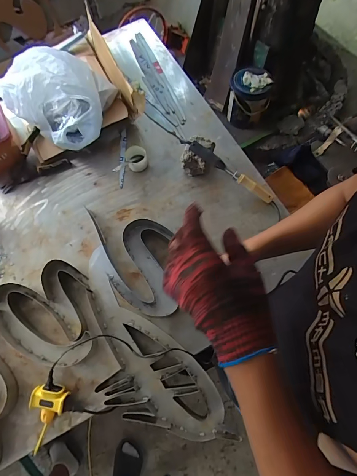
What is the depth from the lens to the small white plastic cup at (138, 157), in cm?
95.5
